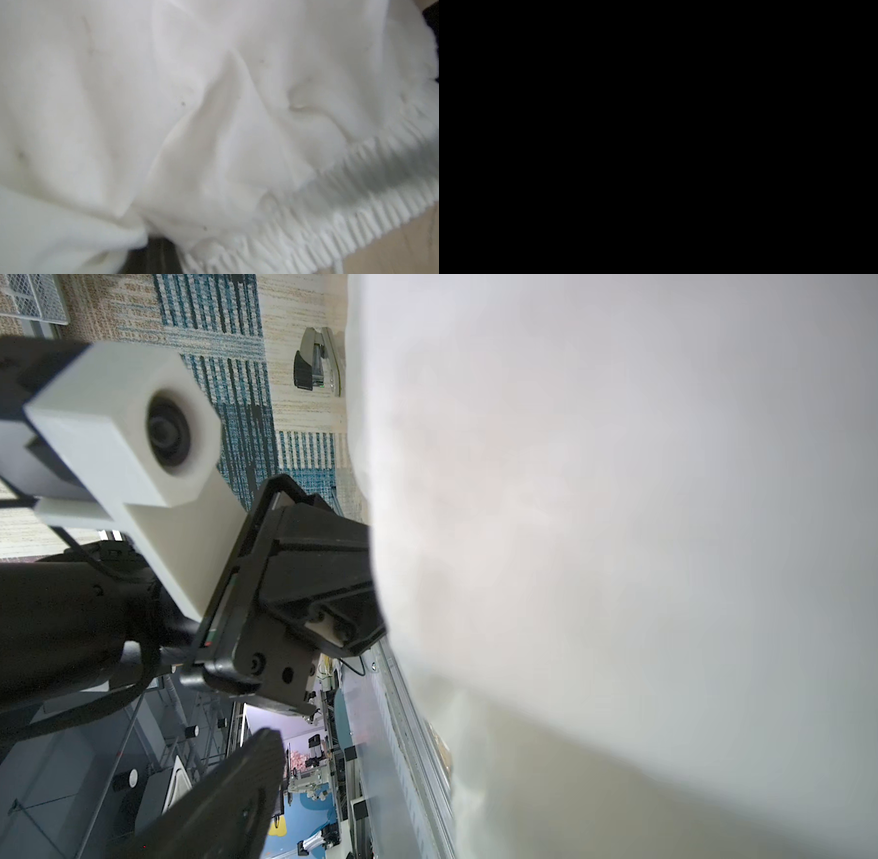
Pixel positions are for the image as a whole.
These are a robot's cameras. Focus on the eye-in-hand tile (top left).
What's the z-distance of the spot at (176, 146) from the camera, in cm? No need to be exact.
Maybe 9 cm.
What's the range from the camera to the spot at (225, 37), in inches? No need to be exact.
Looks like 4 in.
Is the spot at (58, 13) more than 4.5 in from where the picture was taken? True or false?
False
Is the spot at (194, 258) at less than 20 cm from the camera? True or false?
True
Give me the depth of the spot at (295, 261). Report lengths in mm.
Roughly 115 mm from the viewpoint.
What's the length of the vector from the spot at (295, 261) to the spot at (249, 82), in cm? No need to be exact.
My estimate is 6 cm.
